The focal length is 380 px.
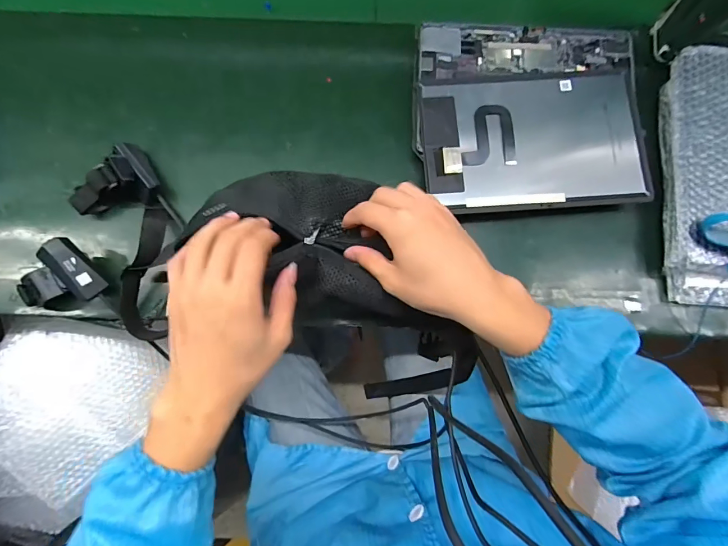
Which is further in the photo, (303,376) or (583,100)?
(303,376)

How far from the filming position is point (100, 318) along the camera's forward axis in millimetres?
443

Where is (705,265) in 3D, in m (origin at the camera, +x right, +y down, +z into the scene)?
(0.364, -0.007, 0.408)

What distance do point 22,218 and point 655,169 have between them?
76.4 centimetres

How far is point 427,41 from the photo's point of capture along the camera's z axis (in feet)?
1.497

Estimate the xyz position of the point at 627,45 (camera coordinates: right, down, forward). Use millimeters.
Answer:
(312, -269, 453)

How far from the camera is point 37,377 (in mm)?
507

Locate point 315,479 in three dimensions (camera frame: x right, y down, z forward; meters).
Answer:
(-0.069, 0.298, 0.552)

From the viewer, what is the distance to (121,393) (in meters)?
0.553

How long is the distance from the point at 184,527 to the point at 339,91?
0.473m

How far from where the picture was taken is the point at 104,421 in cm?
53.7

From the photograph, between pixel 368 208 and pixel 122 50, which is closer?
pixel 368 208

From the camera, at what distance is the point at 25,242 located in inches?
17.72

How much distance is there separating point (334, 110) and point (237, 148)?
12.9 cm

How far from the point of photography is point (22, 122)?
46.1 cm

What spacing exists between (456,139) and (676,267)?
279 mm

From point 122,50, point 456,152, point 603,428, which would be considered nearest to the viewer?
point 603,428

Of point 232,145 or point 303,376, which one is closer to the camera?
point 232,145

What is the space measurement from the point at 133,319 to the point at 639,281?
56.7cm

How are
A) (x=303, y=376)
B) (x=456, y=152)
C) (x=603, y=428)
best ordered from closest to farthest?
(x=603, y=428) < (x=456, y=152) < (x=303, y=376)

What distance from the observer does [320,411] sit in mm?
607

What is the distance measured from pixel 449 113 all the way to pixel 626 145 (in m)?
0.202

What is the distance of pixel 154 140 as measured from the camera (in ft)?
1.527
